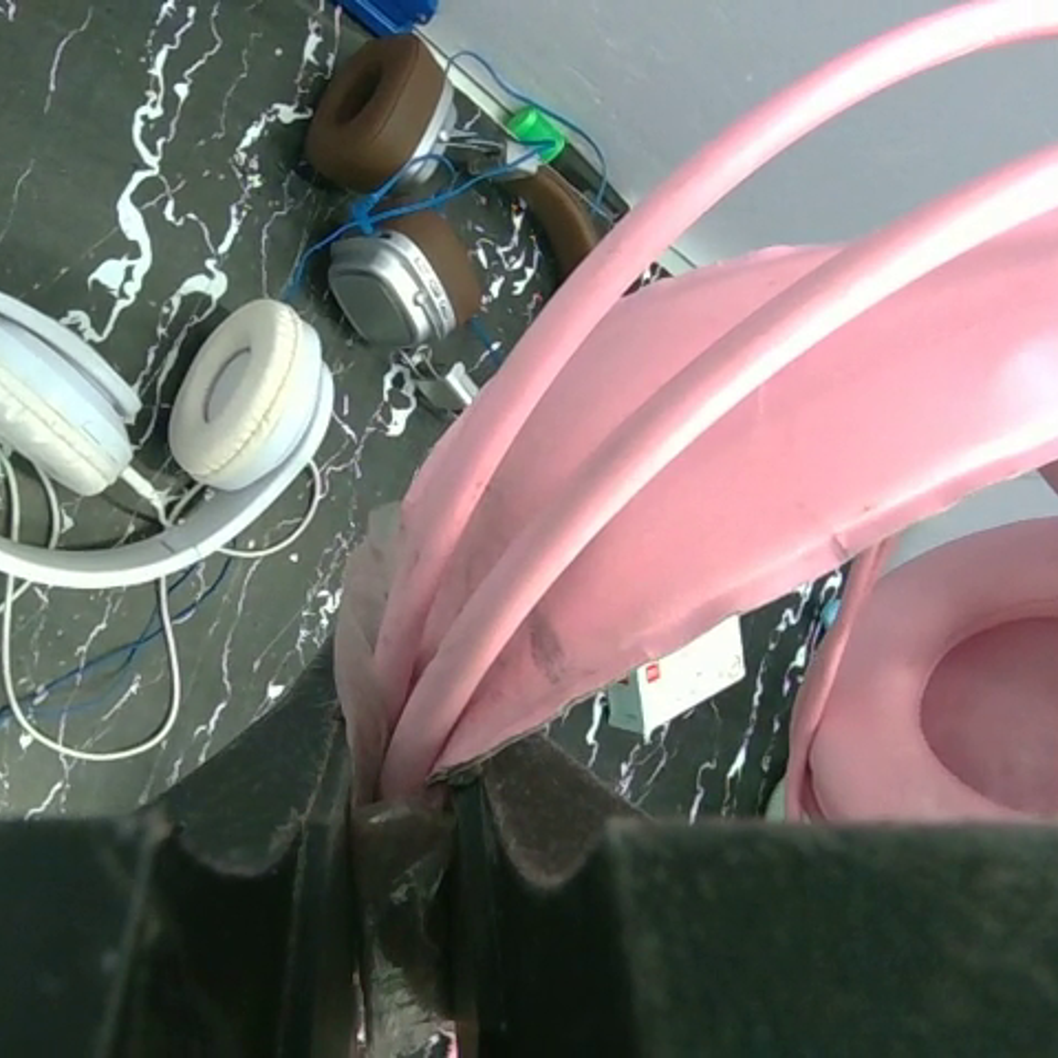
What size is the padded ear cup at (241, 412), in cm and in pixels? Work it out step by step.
Real span ≈ 8.8 cm
Edge pixels: (203, 483), (295, 313)
Span in pixels = √((295 - 203)² + (483 - 313)²) = 193 px
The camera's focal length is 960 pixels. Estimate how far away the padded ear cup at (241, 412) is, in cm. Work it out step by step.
Depth = focal length × real span / span in pixels = 960 × 8.8 / 193 = 43.8 cm
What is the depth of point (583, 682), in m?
0.096
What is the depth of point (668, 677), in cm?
66.7
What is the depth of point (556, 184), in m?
0.565
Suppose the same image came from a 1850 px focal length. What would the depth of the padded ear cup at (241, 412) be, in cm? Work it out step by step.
Depth = focal length × real span / span in pixels = 1850 × 8.8 / 193 = 84.4 cm
